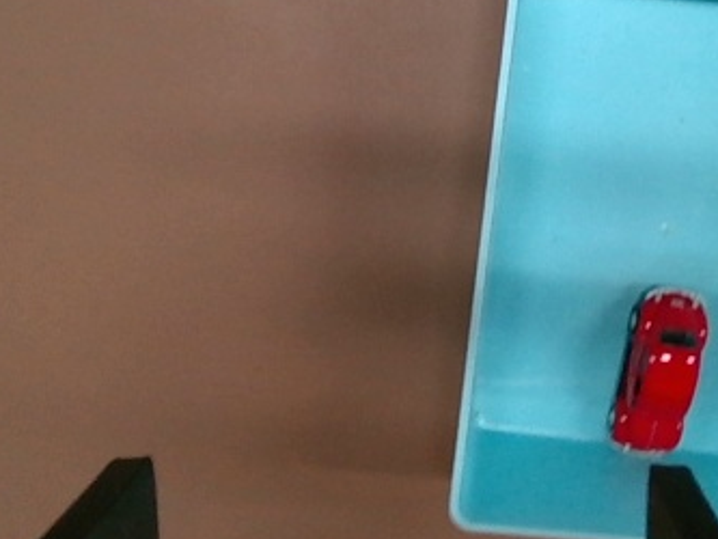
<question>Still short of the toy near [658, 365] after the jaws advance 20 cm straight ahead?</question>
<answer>Yes.</answer>
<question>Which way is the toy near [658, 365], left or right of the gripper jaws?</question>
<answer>Right.</answer>
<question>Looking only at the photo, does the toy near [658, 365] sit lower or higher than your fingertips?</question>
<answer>Higher.</answer>
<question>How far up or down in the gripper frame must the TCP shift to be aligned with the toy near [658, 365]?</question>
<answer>Down by 8.8 cm.</answer>
